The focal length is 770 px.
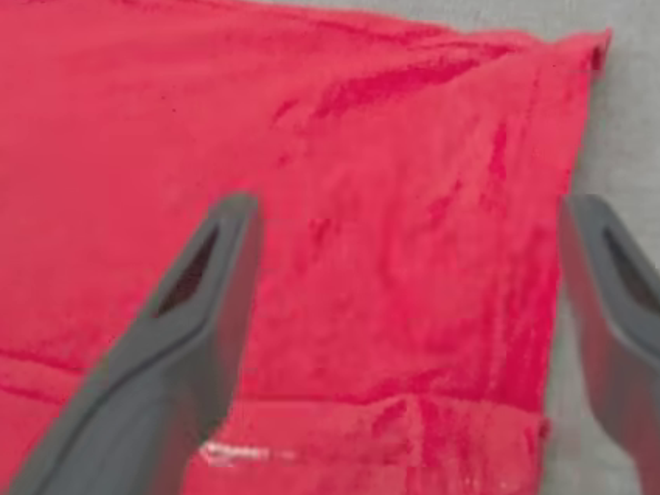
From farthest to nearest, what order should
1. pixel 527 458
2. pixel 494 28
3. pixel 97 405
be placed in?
pixel 494 28, pixel 527 458, pixel 97 405

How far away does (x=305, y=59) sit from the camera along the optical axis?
0.264 meters

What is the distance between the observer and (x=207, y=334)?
0.086m

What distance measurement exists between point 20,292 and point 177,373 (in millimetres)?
166

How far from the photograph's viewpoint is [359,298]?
0.701 feet

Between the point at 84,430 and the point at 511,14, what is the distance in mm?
233

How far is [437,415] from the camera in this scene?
19.6cm

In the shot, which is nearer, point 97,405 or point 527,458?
point 97,405

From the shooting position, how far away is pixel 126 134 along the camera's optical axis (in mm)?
257

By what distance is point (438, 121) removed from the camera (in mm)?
239

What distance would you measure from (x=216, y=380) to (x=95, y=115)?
0.649 ft

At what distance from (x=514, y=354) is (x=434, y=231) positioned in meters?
0.043

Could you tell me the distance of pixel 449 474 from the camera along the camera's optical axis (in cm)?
19.1

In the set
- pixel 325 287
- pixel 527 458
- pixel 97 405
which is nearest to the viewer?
pixel 97 405

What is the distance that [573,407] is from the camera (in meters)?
0.194

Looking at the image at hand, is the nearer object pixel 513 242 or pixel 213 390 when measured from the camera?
pixel 213 390

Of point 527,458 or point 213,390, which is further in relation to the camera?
point 527,458

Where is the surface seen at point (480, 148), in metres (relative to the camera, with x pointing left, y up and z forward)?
(-0.046, 0.031, 0.228)

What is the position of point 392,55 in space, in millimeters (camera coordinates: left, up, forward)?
(-21, 67, 255)

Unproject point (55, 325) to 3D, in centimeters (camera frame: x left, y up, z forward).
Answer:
(7.7, -2.1, 22.5)

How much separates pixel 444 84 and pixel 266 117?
0.061 metres

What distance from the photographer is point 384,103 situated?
9.78 inches

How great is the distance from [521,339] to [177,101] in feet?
0.463
